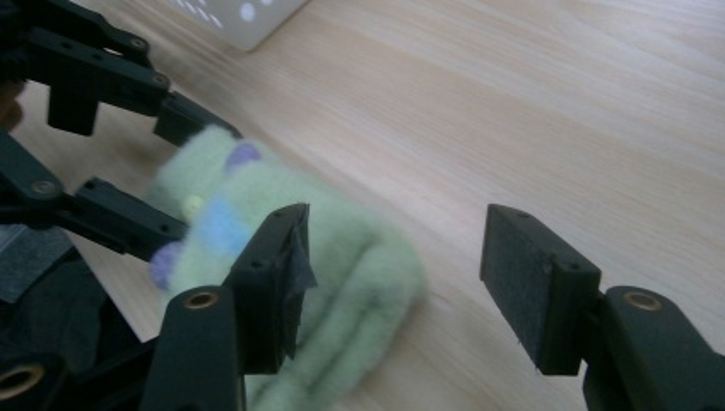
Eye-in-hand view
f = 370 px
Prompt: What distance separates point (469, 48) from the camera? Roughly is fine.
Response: I'd say 19 centimeters.

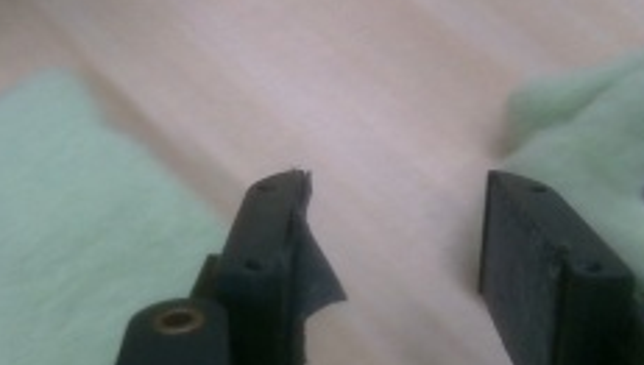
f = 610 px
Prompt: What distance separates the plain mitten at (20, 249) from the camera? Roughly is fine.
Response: I'd say 15 centimeters.

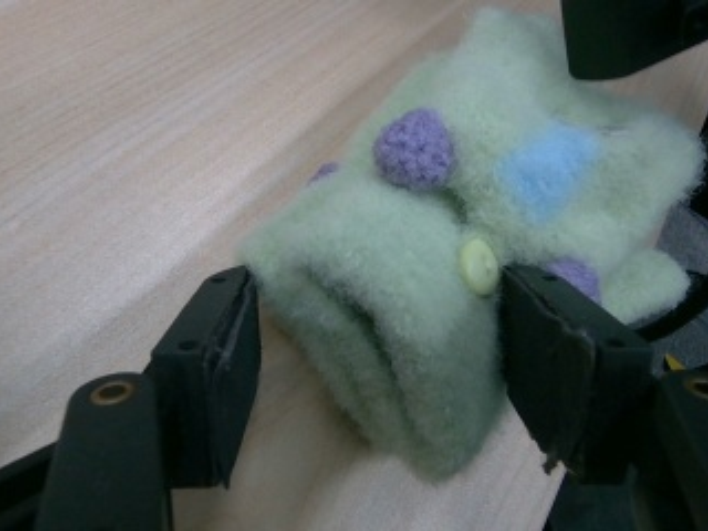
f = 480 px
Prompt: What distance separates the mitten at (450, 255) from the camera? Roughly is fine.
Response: I'd say 9 centimeters.

